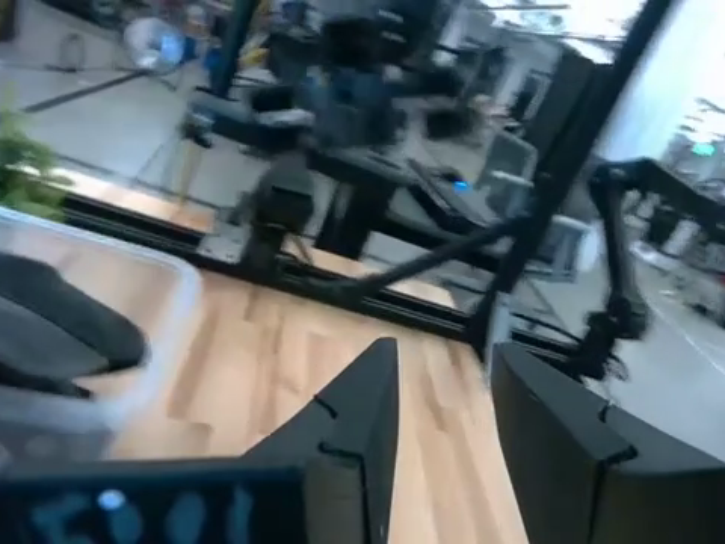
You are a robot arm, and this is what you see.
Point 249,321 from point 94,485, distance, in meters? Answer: Approximately 0.64 meters.
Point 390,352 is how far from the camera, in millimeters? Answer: It's roughly 98 millimeters from the lens.
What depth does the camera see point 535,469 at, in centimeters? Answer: Point 535,469 sits about 8 centimeters away.
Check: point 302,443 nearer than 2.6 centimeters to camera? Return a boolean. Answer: False
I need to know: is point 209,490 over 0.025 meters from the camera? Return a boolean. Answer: True
